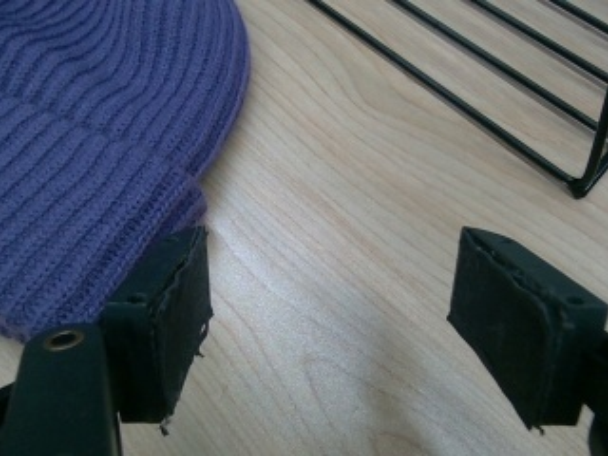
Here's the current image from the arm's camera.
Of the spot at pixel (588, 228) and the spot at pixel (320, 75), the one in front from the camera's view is the spot at pixel (588, 228).
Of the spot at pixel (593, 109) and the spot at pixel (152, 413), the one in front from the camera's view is the spot at pixel (152, 413).
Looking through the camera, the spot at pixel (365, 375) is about 4.9 inches away.
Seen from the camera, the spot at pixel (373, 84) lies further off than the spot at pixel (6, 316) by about 3.0 inches.
